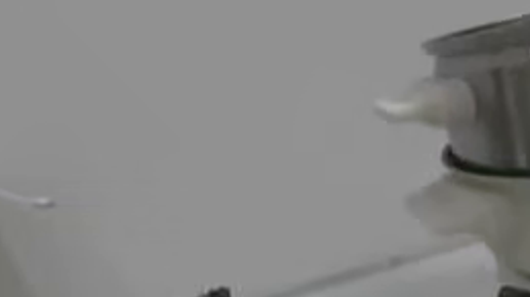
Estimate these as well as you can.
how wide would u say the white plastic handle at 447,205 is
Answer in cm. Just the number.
2.7

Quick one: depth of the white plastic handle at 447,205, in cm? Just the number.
36.6

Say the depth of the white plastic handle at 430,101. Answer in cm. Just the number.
36.1

